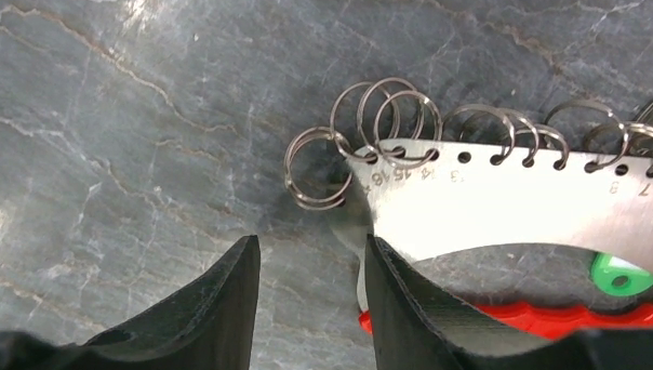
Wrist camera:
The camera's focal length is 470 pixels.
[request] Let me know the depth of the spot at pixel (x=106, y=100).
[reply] ~14 centimetres
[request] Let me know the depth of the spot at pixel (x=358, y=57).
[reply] ~14 centimetres
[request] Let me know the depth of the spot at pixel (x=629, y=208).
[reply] ~15 centimetres
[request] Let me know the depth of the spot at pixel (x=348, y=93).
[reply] ~14 centimetres
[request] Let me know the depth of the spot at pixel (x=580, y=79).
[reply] ~14 centimetres
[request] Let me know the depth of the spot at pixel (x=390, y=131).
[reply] ~15 centimetres
